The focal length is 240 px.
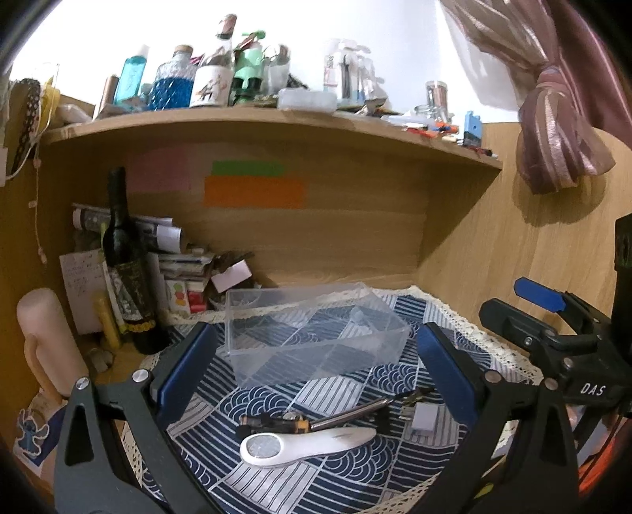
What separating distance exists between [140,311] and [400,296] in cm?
51.0

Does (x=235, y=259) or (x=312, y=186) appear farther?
(x=312, y=186)

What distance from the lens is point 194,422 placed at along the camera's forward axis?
21.1 centimetres

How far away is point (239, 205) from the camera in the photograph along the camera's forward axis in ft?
1.500

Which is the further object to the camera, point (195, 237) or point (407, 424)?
point (195, 237)

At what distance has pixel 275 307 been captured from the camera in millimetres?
442

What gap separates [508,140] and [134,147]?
0.710 meters

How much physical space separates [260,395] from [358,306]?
266 millimetres

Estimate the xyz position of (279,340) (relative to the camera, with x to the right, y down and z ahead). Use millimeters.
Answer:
(-61, 143, 390)

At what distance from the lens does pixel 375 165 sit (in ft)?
1.640

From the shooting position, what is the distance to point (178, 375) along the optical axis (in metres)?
0.069

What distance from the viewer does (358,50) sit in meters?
0.365

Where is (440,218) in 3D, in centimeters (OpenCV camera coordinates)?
(29.8, -8.9, 52.5)

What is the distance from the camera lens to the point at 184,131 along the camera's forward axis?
0.850 feet

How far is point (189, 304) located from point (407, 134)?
0.435m

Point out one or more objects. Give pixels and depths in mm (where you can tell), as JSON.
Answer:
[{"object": "shelf", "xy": [277, 127]}, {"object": "clear box", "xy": [312, 336]}, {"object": "curtain", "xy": [561, 131]}, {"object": "screwdriver", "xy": [302, 425], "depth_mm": 226}]

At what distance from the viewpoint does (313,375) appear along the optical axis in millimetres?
307
